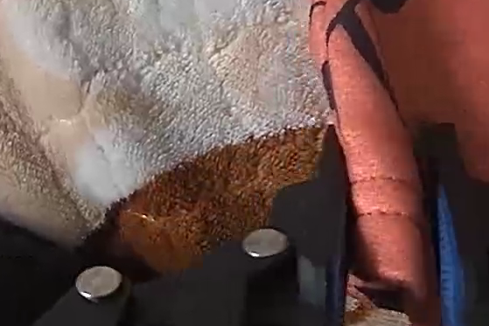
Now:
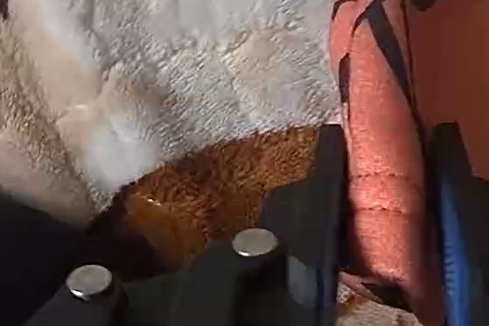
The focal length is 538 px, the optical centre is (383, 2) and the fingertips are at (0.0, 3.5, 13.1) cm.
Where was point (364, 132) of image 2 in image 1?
[357, 137]
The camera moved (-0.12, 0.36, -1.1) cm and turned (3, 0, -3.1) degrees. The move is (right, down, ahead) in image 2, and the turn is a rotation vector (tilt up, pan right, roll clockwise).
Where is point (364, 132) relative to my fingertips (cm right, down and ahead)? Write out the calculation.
In image 1: (357, 137)
Lens distortion: small
With the camera's turn undone = (357, 137) rotated by (-3, 0, 3.1) degrees = (348, 166)
Shift in y = 166 − 132 = 34 px
Pixels from centre = 166 − 2 = 164 px
Depth = (focal length × move down − pixels from centre × move ahead) / shift = (538 × 0.36 − 164 × (-1.1)) / 34 = (193.68 − (-180.4)) / 34 = 374.08 / 34 = 11.0 cm
Right of the camera = (x − centre x) × depth / focal length = (364 − 383) × 11.0 / 538 = -0.4 cm
Down from the camera = (y − centre y) × depth / focal length = (132 − 2) × 11.0 / 538 = 2.7 cm
From the fingertips = (right, down, depth) − fingertips = (-0.4, 2.7, 11.0) − (0.0, 3.5, 13.1) = (-0.4, -0.8, -2.1) cm
Would the fingertips close on that exact spot? maybe
